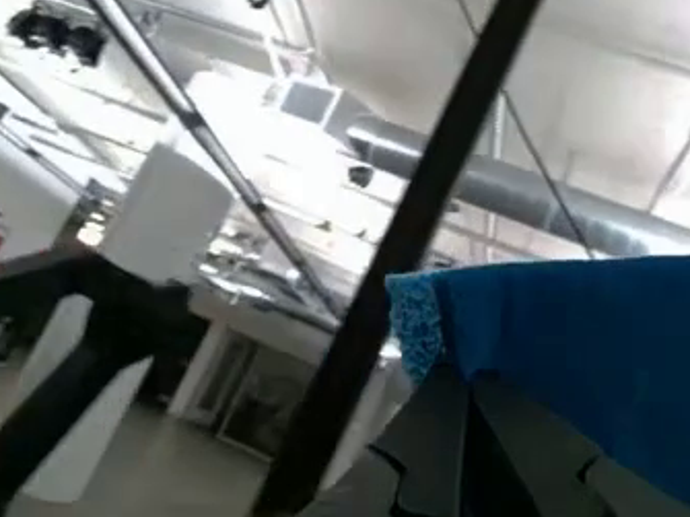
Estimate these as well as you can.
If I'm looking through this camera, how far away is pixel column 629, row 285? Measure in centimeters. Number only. 11.9
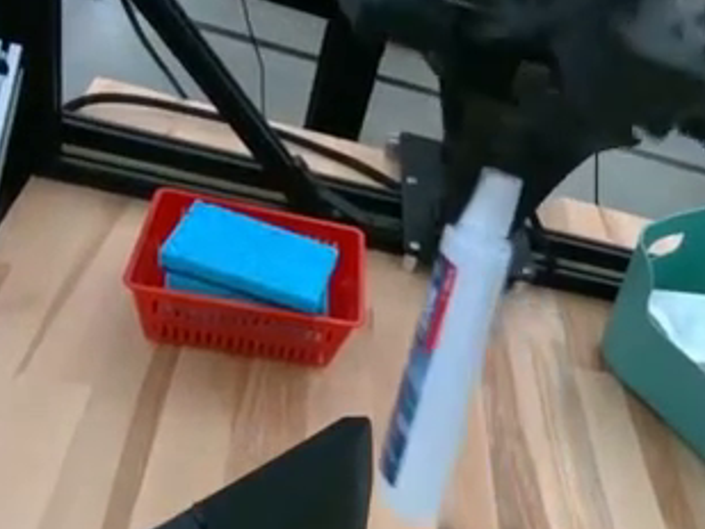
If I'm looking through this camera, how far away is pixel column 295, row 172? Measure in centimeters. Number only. 63.4
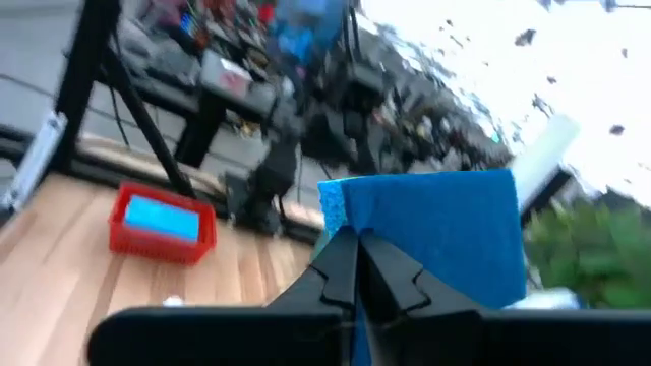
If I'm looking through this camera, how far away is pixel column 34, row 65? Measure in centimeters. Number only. 252.8
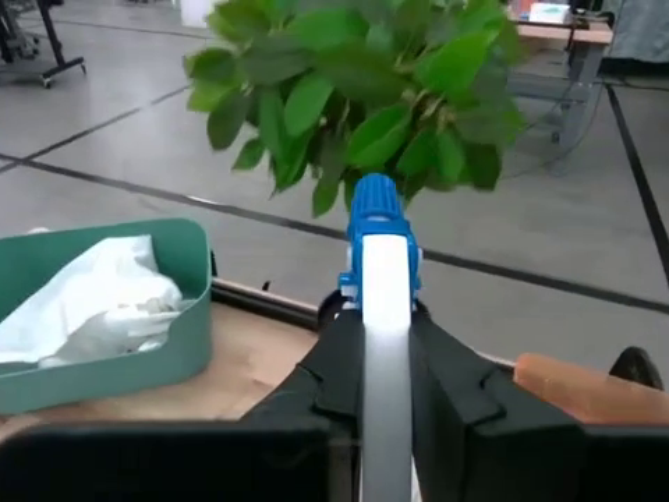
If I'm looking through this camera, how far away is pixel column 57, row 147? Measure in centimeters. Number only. 315.4
